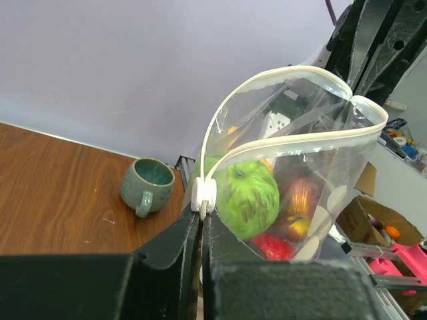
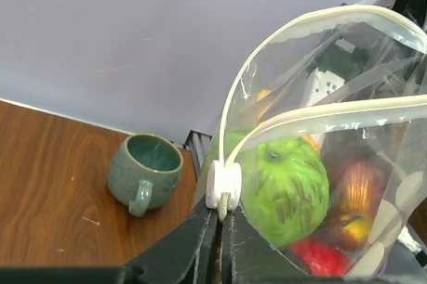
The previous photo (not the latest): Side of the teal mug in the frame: left.
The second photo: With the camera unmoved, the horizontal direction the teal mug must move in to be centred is right.
